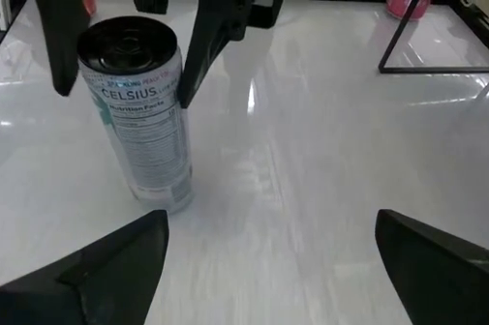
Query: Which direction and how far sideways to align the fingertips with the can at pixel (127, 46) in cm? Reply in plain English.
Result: It comes to 7.7 centimeters left.
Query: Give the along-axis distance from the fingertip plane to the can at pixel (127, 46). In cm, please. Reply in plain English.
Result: Roughly 8.8 centimeters ahead of the tips.
